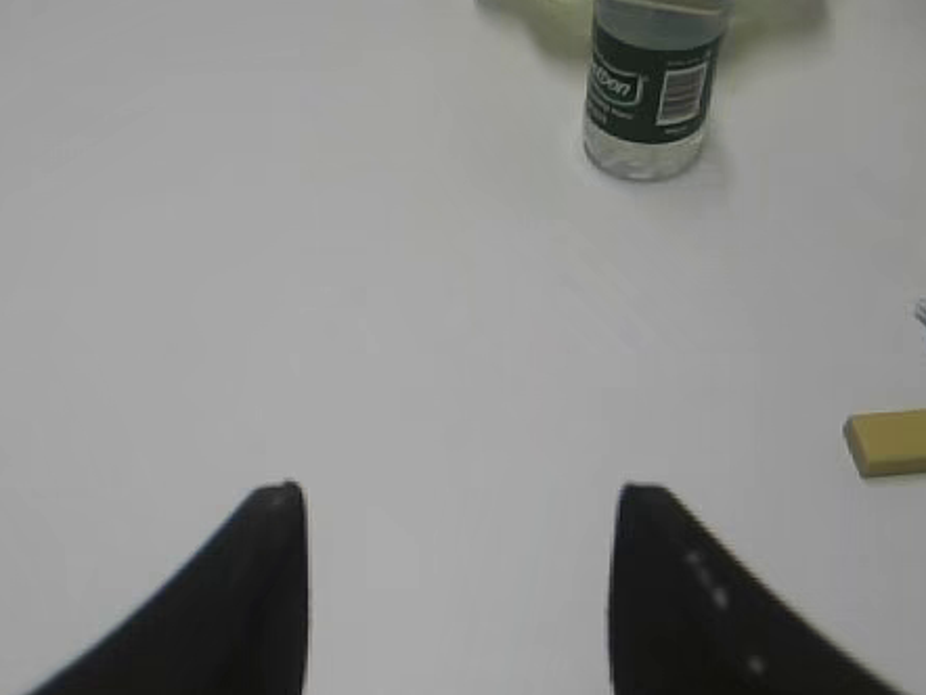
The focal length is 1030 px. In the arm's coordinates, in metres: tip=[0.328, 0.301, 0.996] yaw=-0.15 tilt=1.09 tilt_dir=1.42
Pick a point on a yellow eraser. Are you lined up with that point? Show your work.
Yellow eraser: at (887, 440)
Going straight down, the gripper lands: below the image
Error right in the image ~ 0.165 m
Error up in the image ~ 0.158 m
Image right, in the arm's axes = (cos(yaw), sin(yaw)) = (cos(-0.15), sin(-0.15)) = (0.989, -0.149)
Image up, in the arm's axes = (-sin(yaw), cos(yaw)) = (0.149, 0.989)
Move = error right * image right + error up * image up = 0.165 * (0.989, -0.149) + 0.158 * (0.149, 0.989) = (0.187, 0.132) m
Goal = tip + move = (0.328, 0.301) + (0.187, 0.132) = (0.515, 0.433) m
Distance to move = sqrt(0.187**2 + 0.132**2) = 0.229 m
Lined up (within 0.02 m)? 0.229 >= 0.02, so no
